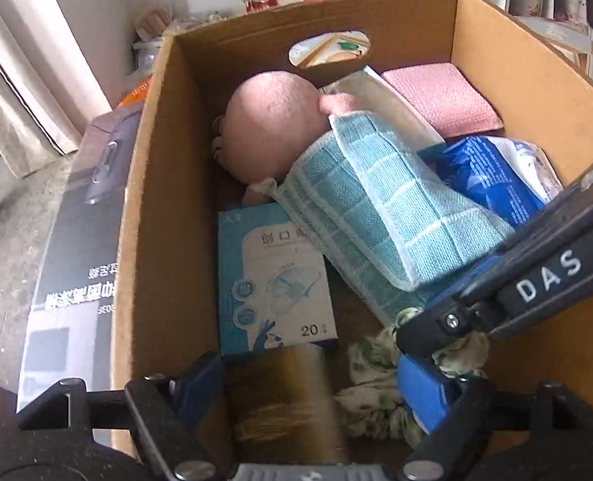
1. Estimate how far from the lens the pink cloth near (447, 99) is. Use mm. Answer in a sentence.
From where the picture was taken, the pink cloth near (447, 99) is about 311 mm away.
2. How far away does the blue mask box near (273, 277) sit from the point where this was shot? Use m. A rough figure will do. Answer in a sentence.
The blue mask box near (273, 277) lies at roughly 0.24 m from the camera.
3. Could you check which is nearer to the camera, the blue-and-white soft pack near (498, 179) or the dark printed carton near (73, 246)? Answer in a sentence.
In this photo, of the blue-and-white soft pack near (498, 179) and the dark printed carton near (73, 246), the one closer to the camera is the blue-and-white soft pack.
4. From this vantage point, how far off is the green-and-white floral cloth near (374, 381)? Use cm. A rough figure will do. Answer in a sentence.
The range from the camera to the green-and-white floral cloth near (374, 381) is 19 cm.
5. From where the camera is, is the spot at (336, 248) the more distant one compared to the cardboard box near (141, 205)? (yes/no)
yes
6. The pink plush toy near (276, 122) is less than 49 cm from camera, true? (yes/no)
yes
